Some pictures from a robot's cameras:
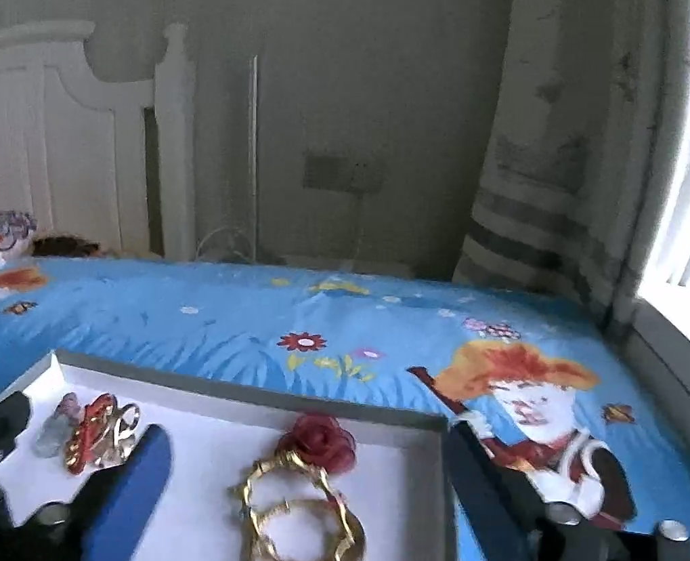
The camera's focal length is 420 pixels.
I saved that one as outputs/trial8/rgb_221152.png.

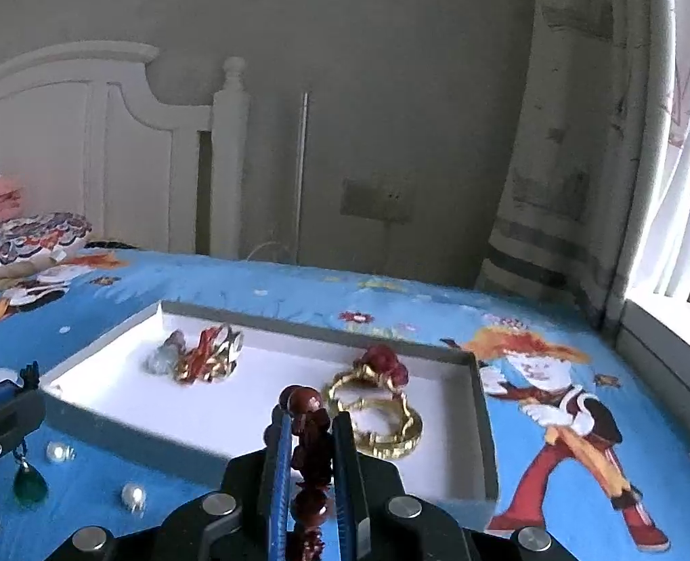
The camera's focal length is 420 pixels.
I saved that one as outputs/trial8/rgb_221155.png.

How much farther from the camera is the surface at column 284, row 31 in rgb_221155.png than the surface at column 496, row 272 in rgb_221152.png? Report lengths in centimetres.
29.5 cm.
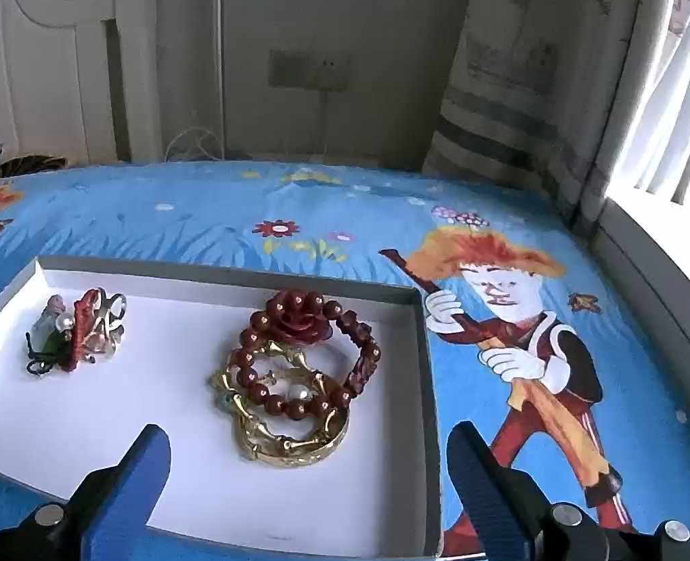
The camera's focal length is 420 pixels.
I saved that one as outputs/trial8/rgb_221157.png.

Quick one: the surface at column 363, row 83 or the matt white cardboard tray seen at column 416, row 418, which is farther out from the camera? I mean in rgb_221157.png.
The surface at column 363, row 83.
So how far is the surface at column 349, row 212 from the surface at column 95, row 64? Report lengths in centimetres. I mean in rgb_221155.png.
89.8 cm.
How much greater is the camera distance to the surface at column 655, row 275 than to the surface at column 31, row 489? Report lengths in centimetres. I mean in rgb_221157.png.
19.9 cm.
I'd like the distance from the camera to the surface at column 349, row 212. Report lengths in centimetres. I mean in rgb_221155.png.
107.3 cm.
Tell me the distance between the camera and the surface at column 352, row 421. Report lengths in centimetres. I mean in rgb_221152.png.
24.8 cm.
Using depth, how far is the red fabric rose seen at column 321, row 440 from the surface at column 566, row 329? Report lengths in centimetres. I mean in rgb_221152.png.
34.6 cm.
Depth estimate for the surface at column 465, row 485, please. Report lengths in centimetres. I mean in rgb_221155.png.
22.6 cm.
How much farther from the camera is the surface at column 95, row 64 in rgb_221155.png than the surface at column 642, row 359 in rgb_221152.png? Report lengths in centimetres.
61.2 cm.
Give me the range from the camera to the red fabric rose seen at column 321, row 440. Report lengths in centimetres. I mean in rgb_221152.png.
22.3 cm.
